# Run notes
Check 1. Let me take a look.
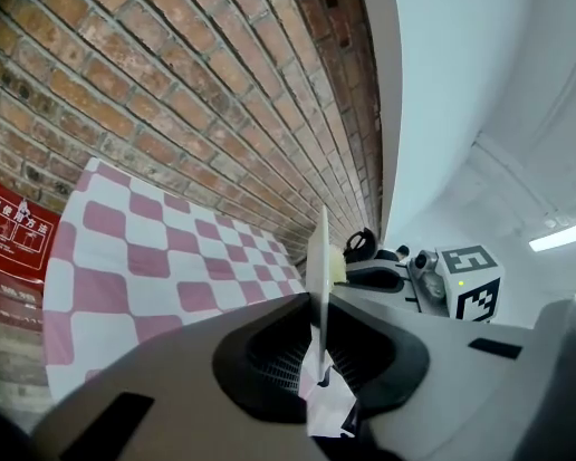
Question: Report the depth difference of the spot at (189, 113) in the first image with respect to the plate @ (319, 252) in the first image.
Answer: 19.1 centimetres

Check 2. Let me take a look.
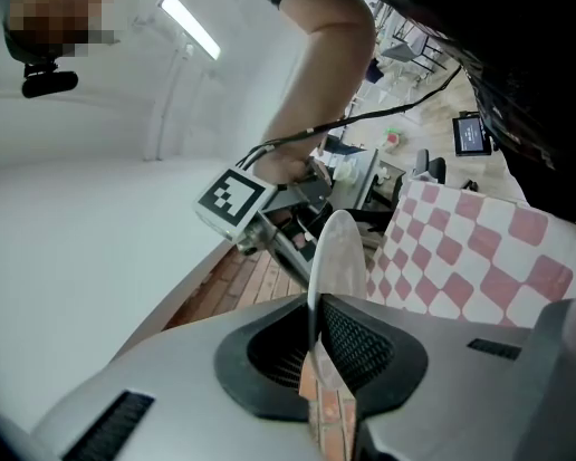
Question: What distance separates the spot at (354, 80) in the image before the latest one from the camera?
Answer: 36.9 centimetres

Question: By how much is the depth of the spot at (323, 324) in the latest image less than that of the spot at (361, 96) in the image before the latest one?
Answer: 32.0 centimetres

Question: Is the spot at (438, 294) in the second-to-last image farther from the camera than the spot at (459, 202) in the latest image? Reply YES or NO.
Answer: NO

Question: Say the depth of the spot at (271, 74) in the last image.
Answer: 221.1 centimetres

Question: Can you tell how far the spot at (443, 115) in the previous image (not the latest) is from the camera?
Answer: 45.5 centimetres

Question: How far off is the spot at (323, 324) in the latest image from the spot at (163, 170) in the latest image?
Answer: 176.4 centimetres

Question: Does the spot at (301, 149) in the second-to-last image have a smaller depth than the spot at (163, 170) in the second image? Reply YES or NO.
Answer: YES

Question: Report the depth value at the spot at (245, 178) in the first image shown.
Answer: 52.0 centimetres

